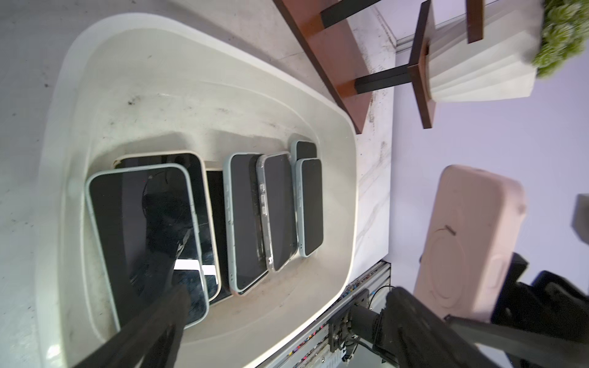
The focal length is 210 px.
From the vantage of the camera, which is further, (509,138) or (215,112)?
(509,138)

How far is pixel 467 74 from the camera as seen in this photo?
12.36 inches

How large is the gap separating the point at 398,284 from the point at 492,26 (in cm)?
72.8

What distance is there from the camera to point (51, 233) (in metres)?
0.109

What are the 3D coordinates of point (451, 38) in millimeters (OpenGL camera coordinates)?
(248, 205, -316)

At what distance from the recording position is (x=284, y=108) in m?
0.302

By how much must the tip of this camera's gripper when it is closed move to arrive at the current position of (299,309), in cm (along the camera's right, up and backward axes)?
(1.4, -11.7, -19.4)

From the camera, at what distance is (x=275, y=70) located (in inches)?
8.55

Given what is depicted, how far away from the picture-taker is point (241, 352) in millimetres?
216

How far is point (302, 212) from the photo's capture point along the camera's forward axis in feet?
1.071

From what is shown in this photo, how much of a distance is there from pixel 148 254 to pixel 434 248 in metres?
0.255

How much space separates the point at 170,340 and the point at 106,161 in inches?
6.71

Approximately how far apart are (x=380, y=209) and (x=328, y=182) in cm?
36.5

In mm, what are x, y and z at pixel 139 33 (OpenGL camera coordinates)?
(-102, 94, -140)

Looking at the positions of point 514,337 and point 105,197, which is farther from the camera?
point 105,197

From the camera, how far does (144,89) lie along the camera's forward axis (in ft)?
0.663

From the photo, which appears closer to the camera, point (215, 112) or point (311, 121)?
point (215, 112)

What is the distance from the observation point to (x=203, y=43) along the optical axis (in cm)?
16.4

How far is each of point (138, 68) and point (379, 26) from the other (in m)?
0.679

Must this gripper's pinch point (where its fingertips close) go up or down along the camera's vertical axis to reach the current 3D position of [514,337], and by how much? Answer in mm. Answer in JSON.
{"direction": "down", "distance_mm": 40}

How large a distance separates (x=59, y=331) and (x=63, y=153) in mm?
90

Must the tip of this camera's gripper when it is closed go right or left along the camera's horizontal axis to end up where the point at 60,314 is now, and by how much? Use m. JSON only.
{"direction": "left", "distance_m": 0.125}

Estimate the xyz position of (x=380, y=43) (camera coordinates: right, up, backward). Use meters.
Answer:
(0.275, 0.389, -0.623)

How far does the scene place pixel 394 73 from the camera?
423 mm

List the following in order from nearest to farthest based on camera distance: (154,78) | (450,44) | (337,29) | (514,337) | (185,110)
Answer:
1. (514,337)
2. (154,78)
3. (185,110)
4. (450,44)
5. (337,29)

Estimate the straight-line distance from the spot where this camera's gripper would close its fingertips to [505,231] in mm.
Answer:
136

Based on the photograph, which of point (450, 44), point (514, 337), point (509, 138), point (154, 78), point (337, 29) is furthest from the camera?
point (509, 138)
